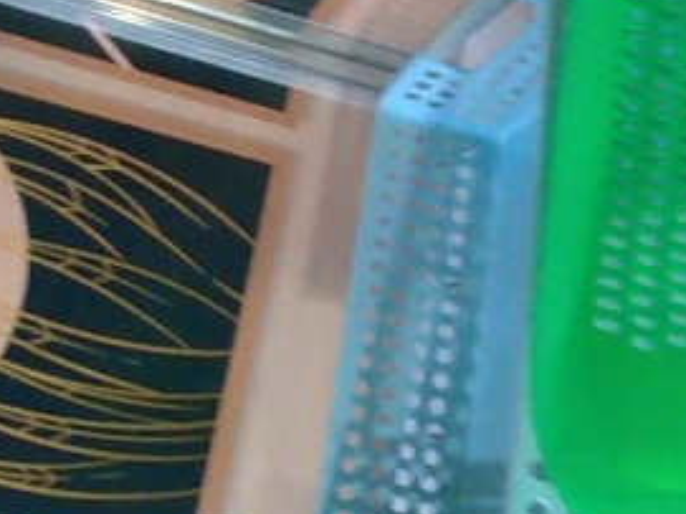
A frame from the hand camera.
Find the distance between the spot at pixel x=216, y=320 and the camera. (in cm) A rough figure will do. Around 75 cm.
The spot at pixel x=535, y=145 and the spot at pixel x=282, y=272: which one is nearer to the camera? The spot at pixel x=535, y=145.
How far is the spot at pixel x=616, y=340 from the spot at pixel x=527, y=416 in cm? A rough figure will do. Around 5 cm.
